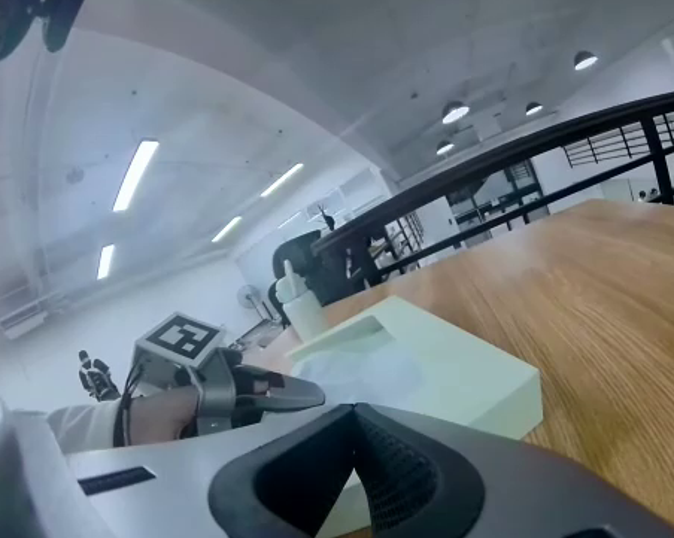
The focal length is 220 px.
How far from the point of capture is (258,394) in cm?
18.7

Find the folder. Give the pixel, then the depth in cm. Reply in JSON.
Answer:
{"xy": [454, 365], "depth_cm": 15.3}

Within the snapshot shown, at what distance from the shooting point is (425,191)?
75.7 centimetres

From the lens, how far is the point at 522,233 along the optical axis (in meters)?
0.504

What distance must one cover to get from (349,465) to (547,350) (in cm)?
21.8

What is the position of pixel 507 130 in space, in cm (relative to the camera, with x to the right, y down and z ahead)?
(415.5, -364.3, 438.5)

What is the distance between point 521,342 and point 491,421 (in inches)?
5.68

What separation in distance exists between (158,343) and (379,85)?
4199mm

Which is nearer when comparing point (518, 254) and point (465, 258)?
point (518, 254)

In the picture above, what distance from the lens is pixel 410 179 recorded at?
586.4 cm

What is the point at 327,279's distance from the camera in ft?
3.772

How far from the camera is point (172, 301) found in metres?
4.876

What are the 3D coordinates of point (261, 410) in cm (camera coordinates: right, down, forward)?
(-7.3, 13.0, 18.4)

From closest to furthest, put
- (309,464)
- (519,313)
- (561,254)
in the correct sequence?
(309,464), (519,313), (561,254)

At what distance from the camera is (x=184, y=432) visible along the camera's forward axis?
0.140 meters

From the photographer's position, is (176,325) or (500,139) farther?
(500,139)

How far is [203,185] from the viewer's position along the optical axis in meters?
3.913

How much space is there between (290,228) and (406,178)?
340.9cm
